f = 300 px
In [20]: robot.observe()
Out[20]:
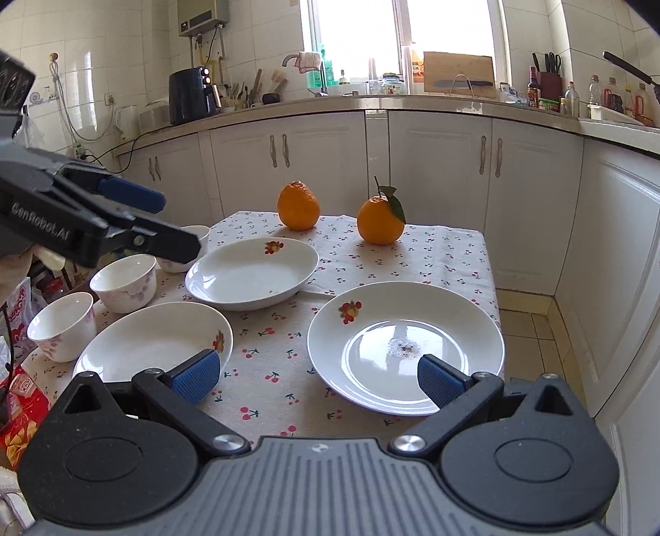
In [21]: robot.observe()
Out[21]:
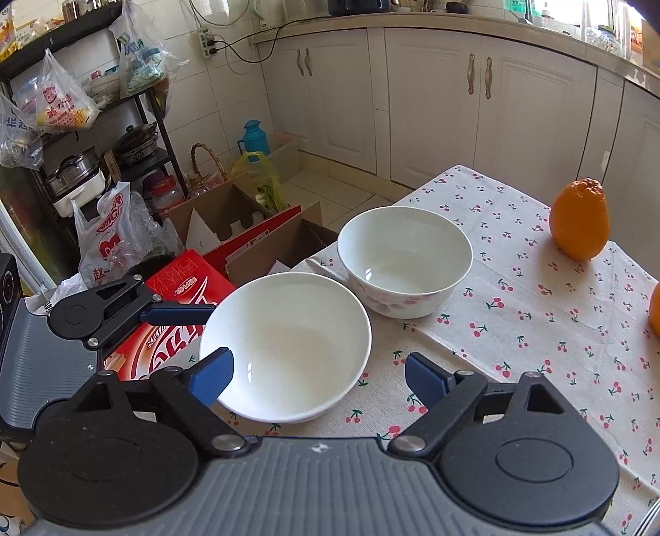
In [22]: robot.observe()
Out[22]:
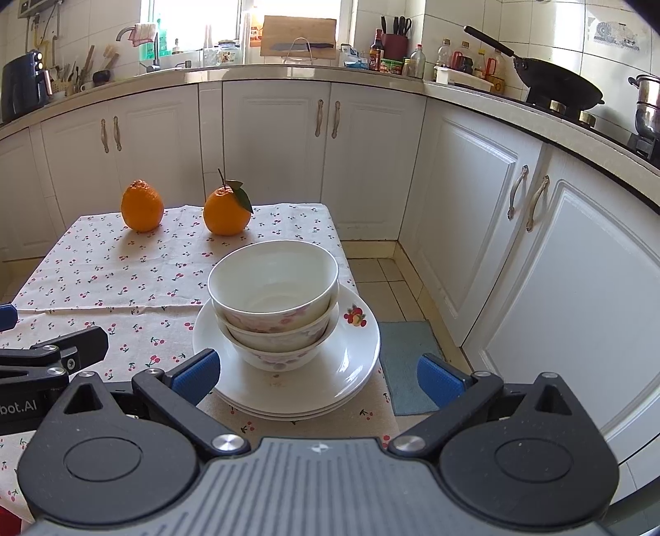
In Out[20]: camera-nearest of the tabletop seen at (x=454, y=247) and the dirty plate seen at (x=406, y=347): the dirty plate
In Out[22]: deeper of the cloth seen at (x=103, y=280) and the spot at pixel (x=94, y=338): the cloth seen at (x=103, y=280)
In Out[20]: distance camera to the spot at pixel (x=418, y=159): 1.02 metres
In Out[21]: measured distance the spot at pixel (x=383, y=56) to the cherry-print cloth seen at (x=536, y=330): 1.11 metres
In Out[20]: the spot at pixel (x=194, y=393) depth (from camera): 0.10 metres
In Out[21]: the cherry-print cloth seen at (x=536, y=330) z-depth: 0.22 metres
